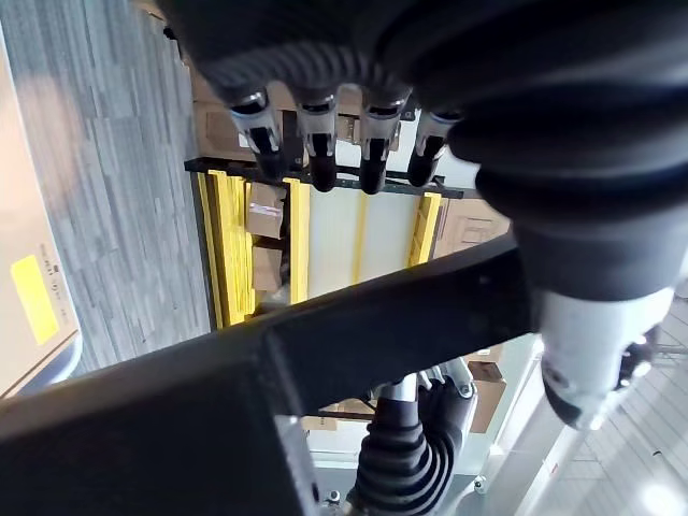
What's nearer the camera in this picture, the spot at pixel (249, 100) or the spot at pixel (386, 419)? The spot at pixel (249, 100).
Measured from the camera, is the spot at pixel (390, 58) farther than the spot at pixel (640, 362)? No.
Of the two, the spot at pixel (586, 277) and the spot at pixel (229, 98), which is closest to the camera? The spot at pixel (586, 277).
What distance is the spot at pixel (575, 264) from the camera at? 6.3 cm.
If I drew a straight line from the spot at pixel (586, 277) to the spot at pixel (575, 264), how long would it be? 0.3 cm.
Compute the norm of the vector from the spot at pixel (229, 98) to the spot at pixel (249, 100). 1.1 cm.
